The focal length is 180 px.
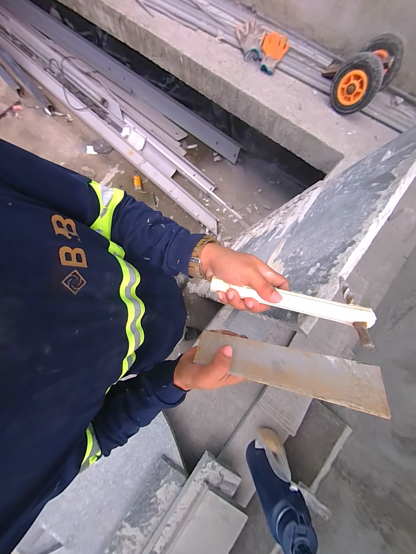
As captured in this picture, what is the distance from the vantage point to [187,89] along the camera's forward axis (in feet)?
5.082

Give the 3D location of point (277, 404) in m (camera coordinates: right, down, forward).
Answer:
(0.214, 0.393, 0.569)

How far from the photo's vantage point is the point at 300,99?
88.7 centimetres

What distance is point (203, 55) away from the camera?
35.93 inches

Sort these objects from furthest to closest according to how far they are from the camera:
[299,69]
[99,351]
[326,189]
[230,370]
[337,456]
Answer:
[299,69] → [326,189] → [337,456] → [230,370] → [99,351]

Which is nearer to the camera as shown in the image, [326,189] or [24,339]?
[24,339]

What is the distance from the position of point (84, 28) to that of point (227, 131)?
59.66 inches

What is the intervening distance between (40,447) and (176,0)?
5.885 ft

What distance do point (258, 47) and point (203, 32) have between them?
0.995 ft

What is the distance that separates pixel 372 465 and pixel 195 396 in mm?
451

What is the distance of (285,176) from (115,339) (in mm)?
1771

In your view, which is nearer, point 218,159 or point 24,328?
point 24,328

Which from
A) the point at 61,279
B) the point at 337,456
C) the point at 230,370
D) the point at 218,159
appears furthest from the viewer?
the point at 218,159

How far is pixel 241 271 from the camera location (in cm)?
24.1

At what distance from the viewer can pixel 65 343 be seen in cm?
18.2

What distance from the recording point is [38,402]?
0.530 feet

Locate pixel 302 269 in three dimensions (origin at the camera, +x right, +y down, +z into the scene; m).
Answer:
(0.204, -0.016, 0.396)

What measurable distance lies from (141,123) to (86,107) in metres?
0.483

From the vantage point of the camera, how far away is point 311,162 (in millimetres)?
934

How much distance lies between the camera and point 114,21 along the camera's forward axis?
3.216 feet

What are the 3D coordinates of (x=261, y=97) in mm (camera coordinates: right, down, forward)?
(257, -856, 880)

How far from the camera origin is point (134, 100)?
1.645 meters

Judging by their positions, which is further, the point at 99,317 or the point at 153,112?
the point at 153,112
